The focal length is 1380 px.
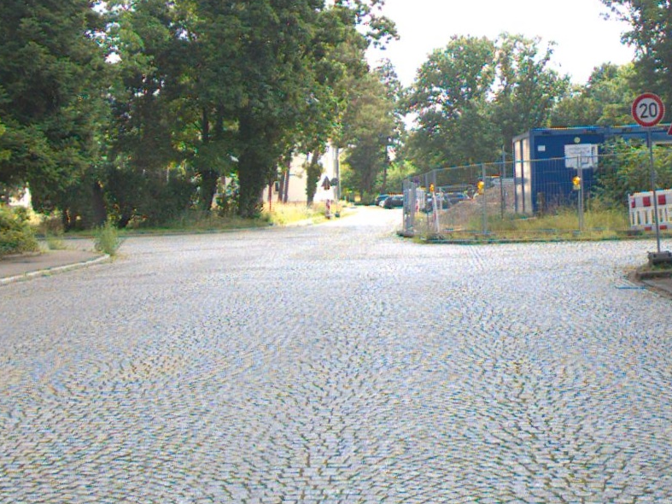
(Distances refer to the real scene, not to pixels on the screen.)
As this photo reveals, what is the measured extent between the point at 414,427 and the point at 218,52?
64.1m

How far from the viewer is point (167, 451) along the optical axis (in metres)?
8.27

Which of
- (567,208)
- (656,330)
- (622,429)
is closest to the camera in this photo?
(622,429)

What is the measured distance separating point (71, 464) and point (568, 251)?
80.9ft

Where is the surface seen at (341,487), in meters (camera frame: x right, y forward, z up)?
(0.03, 7.22, -1.16)

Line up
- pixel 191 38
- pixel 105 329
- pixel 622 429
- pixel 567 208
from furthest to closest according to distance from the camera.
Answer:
pixel 191 38 → pixel 567 208 → pixel 105 329 → pixel 622 429

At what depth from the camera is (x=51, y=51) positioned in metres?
38.2

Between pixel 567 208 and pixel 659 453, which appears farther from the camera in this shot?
pixel 567 208

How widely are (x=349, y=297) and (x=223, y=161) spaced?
5356 cm

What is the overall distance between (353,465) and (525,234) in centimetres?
2990

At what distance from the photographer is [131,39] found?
62.5 metres

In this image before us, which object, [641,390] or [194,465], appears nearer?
[194,465]

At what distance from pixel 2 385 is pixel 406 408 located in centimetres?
354

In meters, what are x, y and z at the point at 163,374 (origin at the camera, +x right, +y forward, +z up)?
(-1.45, 11.83, -0.99)

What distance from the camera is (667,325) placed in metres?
15.7

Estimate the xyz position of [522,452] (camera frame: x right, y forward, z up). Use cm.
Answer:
(109, 806, -112)

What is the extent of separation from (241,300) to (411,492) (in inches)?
518

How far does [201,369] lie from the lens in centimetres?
1220

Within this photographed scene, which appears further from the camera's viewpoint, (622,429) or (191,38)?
(191,38)

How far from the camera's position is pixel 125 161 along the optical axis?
78791 mm

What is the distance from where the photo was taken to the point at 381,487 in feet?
23.7

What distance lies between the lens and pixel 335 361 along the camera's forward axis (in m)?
12.5

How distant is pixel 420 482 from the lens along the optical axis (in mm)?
7255
